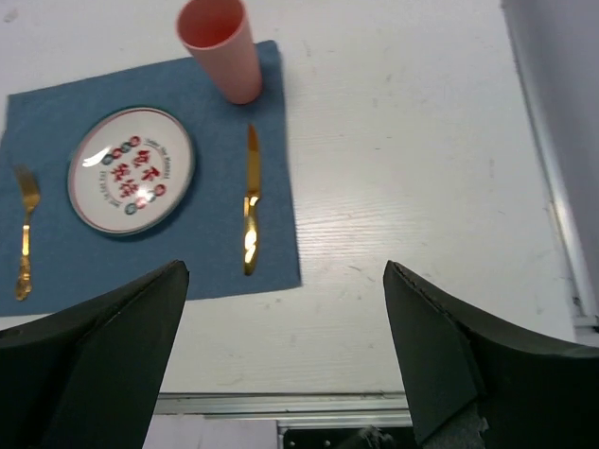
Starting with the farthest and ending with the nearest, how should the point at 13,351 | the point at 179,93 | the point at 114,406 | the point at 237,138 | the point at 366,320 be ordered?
the point at 179,93
the point at 237,138
the point at 366,320
the point at 114,406
the point at 13,351

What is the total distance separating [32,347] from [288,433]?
412 millimetres

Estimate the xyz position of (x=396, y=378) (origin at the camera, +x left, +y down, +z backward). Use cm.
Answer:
(-10.9, 17.4, -41.5)

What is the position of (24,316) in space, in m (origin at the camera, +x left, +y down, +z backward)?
(0.390, 0.130, -0.518)

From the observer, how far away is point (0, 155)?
59.7 cm

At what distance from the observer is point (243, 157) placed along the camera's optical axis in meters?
0.518

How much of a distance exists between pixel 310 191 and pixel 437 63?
24.9 centimetres

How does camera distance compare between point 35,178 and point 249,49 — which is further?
point 35,178

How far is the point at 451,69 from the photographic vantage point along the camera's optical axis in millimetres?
501

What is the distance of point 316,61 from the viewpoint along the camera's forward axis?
21.28 inches

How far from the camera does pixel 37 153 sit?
22.99 inches

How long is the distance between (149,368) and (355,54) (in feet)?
1.723

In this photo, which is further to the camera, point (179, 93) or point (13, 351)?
point (179, 93)

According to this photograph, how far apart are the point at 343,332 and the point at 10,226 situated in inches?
20.44

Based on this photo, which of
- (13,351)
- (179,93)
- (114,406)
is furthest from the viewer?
(179,93)

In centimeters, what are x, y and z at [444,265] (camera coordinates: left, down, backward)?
(-17.1, 4.8, -43.6)

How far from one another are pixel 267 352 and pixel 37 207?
417 millimetres

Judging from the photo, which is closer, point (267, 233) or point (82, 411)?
point (82, 411)

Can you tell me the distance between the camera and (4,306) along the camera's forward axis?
0.523 meters

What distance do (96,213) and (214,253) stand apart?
7.46 inches

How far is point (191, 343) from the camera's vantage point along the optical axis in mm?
464

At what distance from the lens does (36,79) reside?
0.629 meters

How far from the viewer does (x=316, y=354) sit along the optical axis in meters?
0.436
